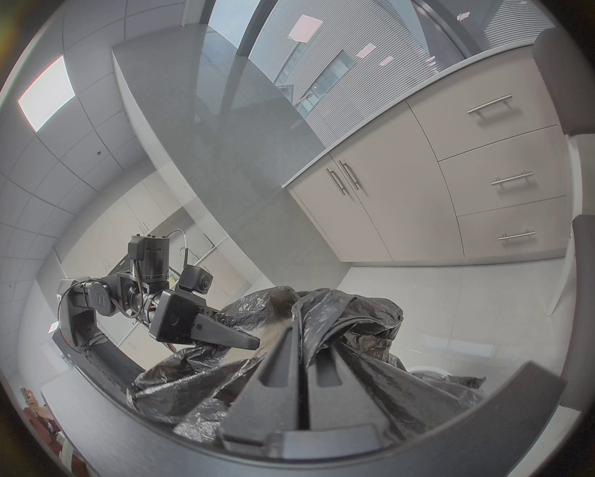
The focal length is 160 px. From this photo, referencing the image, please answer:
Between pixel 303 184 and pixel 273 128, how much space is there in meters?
0.52

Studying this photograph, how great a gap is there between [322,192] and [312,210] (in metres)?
0.18

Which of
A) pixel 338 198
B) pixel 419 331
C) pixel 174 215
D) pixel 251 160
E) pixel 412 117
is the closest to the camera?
pixel 412 117

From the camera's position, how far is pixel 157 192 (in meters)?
1.94

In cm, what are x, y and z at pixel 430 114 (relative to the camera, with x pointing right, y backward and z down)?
(39.1, -32.2, -36.2)

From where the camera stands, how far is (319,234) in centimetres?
111.8

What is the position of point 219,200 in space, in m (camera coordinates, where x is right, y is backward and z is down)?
(-0.414, -0.812, -0.200)

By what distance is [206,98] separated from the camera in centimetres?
78.3

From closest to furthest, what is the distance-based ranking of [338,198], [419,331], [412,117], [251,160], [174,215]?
1. [412,117]
2. [419,331]
3. [338,198]
4. [251,160]
5. [174,215]

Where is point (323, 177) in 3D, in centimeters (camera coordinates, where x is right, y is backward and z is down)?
(12.8, -77.8, -30.1)

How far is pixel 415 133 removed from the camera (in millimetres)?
395

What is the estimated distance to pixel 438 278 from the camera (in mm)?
650

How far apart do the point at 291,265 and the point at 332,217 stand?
37.6 cm

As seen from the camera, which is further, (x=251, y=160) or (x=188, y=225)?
(x=188, y=225)

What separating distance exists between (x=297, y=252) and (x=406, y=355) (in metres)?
0.78

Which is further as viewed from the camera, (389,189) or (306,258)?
(306,258)

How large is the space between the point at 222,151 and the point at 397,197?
93.3cm

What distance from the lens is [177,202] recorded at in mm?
2095

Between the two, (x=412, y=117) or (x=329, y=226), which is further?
(x=329, y=226)

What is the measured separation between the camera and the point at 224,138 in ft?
2.77

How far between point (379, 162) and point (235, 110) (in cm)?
97.7

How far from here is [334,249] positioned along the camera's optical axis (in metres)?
1.14

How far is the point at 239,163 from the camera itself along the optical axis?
0.88 meters
